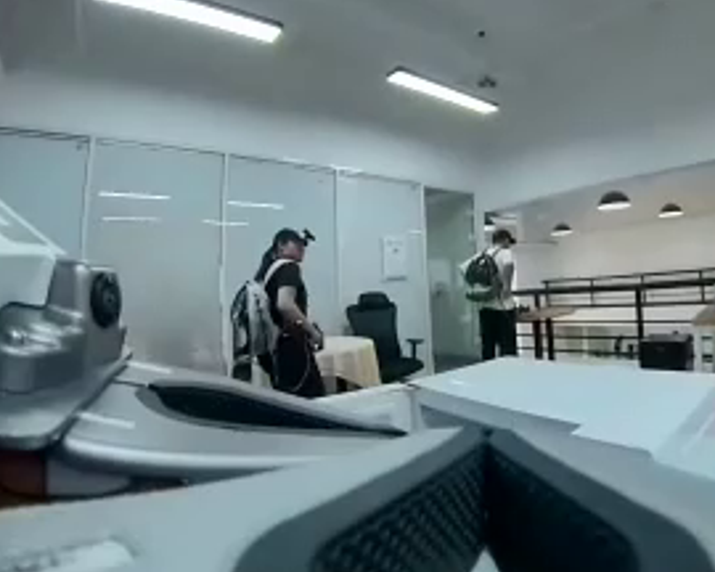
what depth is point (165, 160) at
3.13 m or so.
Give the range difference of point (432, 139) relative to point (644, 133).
1.41 m behind.
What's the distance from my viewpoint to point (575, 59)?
About 3.47 m from the camera.
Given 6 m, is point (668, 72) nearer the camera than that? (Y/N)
Y.
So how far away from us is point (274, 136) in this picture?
3.57 m, roughly.
